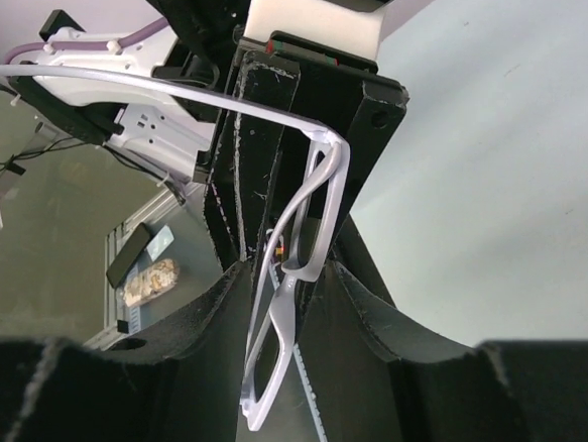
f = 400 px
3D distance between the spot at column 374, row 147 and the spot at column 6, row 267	128 centimetres
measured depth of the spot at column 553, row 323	43 centimetres
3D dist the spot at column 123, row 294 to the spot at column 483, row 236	76 centimetres
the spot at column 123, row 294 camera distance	90 centimetres
